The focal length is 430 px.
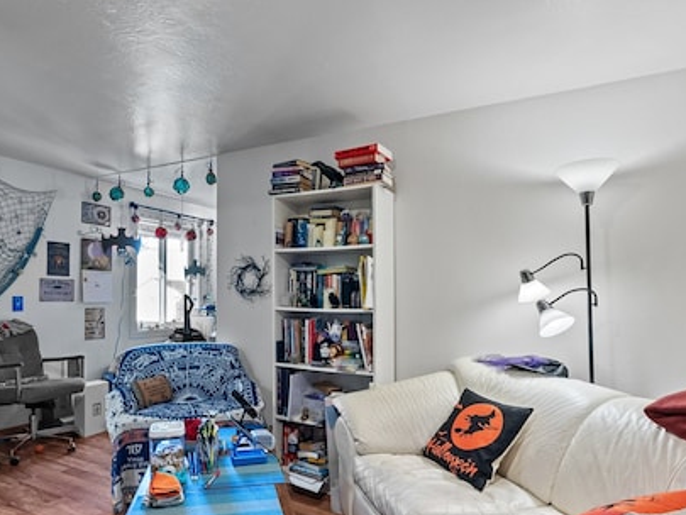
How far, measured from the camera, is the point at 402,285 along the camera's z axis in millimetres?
2824

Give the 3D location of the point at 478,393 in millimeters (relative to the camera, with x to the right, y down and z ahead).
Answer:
(681, 703, 2209)

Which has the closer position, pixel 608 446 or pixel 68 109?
pixel 608 446

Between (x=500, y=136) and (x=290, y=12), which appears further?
(x=500, y=136)

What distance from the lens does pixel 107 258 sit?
13.7ft

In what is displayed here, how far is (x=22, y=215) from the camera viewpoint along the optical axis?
3.57 metres

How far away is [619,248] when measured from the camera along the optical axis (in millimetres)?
2339

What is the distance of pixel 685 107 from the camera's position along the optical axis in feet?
7.46

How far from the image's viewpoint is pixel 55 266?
3762 millimetres

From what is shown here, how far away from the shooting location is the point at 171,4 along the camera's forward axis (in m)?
1.69

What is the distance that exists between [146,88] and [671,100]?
266 cm

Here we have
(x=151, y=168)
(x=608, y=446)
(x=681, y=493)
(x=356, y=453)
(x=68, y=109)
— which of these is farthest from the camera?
(x=151, y=168)

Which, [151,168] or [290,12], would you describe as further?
[151,168]

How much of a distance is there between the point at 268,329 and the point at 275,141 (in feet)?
4.54

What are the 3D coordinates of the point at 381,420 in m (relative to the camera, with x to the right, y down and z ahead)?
(0.19, 0.82, 2.13)

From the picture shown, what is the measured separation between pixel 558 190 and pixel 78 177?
13.2ft

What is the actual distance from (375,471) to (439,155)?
74.1 inches

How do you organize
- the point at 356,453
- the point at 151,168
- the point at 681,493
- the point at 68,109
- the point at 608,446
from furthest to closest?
1. the point at 151,168
2. the point at 68,109
3. the point at 356,453
4. the point at 608,446
5. the point at 681,493

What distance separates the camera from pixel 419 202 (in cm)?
282

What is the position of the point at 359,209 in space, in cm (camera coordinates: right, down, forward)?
(10, -31, 292)

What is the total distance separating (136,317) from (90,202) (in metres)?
1.23

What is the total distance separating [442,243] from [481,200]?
1.08ft

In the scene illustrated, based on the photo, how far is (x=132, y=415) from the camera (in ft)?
8.09
